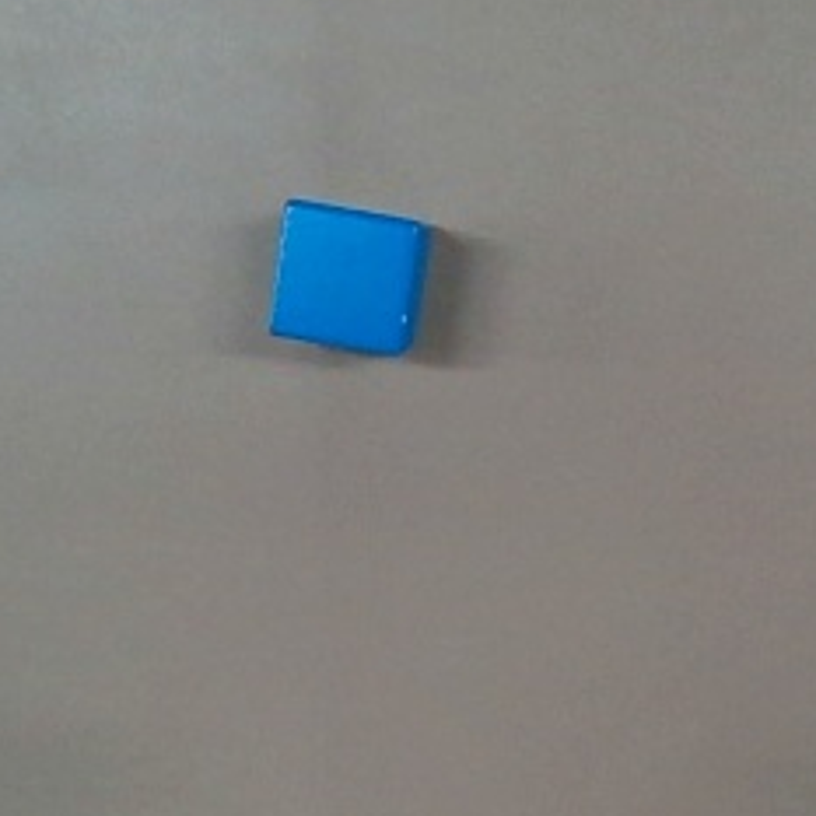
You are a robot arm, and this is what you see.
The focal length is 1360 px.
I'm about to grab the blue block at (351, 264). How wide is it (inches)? approximately 2 inches
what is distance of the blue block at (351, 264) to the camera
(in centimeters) approximately 48 centimeters
